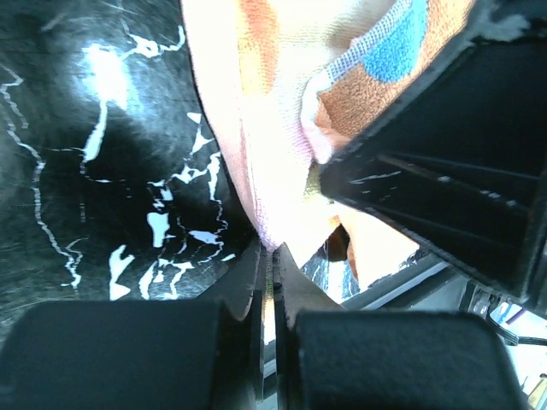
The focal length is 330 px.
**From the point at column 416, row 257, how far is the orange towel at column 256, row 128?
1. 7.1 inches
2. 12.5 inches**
1. 7.1 inches

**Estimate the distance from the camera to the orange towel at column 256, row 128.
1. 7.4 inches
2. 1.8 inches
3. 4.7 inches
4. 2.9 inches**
3. 4.7 inches

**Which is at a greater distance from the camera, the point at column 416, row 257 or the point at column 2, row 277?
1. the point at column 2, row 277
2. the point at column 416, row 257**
2. the point at column 416, row 257

